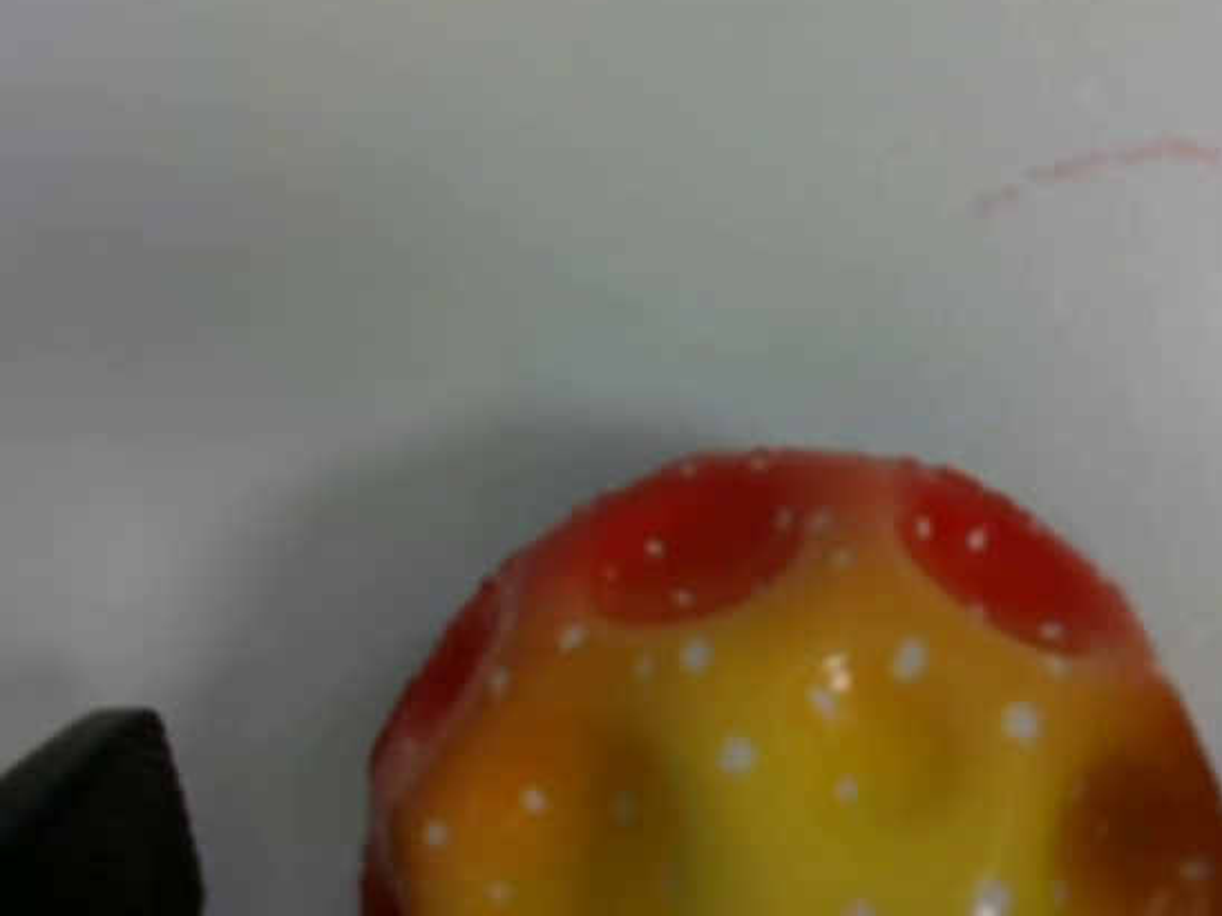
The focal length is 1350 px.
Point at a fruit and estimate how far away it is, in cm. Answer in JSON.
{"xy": [805, 718], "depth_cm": 7.9}
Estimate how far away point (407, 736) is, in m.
0.096
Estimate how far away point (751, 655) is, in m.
0.081
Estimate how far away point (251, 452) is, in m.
0.135
